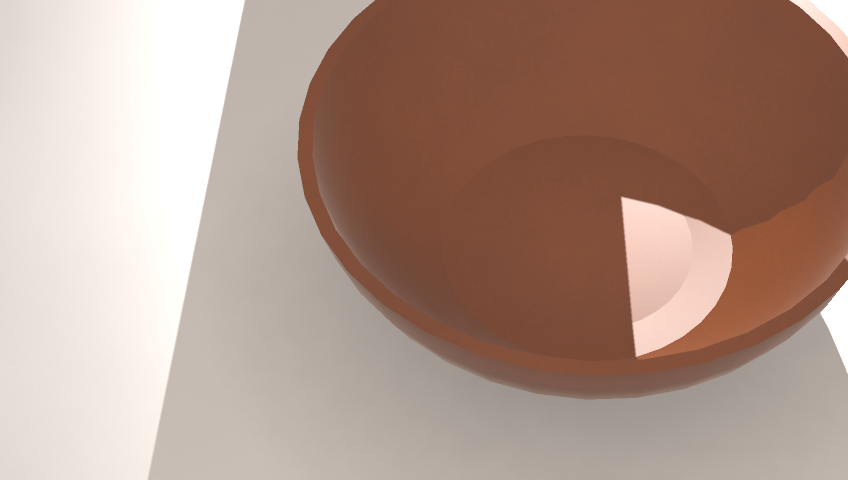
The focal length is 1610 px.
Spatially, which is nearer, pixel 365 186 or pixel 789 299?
pixel 789 299

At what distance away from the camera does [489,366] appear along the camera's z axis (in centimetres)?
29.0

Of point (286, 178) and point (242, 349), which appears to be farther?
point (286, 178)

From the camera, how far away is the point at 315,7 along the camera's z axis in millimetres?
404

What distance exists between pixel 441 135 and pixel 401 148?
0.46 inches

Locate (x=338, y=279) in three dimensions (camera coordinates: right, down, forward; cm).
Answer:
(-1.9, 0.9, 35.0)

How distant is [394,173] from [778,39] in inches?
3.45

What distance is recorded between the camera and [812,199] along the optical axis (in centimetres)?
33.4

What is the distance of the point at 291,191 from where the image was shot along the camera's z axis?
367mm

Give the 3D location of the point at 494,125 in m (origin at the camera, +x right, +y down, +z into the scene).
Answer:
(0.016, -0.026, 0.365)

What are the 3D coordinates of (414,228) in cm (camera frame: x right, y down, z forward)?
(-0.2, -0.2, 34.7)

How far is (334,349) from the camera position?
1.111 ft

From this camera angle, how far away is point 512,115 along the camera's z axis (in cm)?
36.6

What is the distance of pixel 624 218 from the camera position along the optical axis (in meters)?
0.352

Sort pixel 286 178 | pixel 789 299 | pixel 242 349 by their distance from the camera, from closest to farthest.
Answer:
pixel 789 299
pixel 242 349
pixel 286 178

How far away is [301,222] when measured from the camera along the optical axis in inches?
14.20

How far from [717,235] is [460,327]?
0.203ft

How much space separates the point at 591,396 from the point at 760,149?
84mm

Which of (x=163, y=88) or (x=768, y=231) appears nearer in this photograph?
(x=768, y=231)

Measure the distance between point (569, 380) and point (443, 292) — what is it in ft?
0.190

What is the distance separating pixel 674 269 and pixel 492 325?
42 millimetres

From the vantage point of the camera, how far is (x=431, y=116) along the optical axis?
35.8cm

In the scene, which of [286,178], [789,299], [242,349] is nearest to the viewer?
[789,299]
